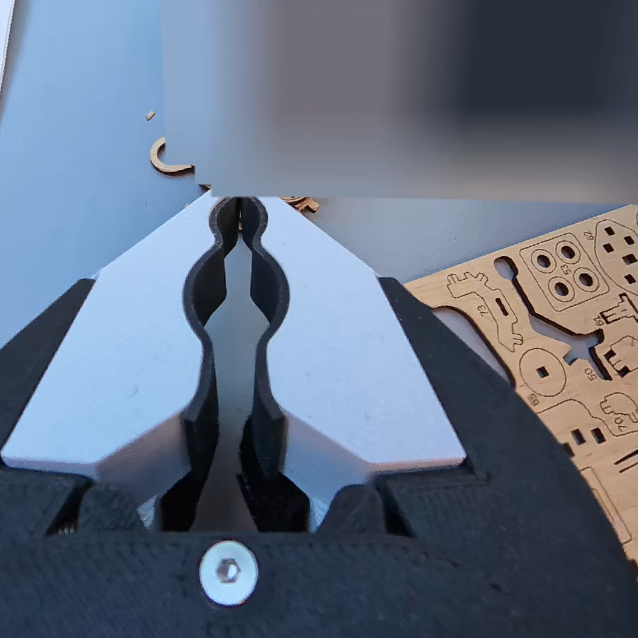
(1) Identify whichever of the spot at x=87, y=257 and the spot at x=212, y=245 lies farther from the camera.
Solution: the spot at x=87, y=257
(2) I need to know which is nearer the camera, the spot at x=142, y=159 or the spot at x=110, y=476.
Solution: the spot at x=110, y=476
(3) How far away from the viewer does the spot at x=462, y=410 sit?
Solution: 7.8 cm
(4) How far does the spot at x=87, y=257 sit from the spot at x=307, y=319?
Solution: 10.0 cm
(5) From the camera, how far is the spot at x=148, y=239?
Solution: 10.2 cm
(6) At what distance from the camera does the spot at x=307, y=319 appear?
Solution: 8.9 cm
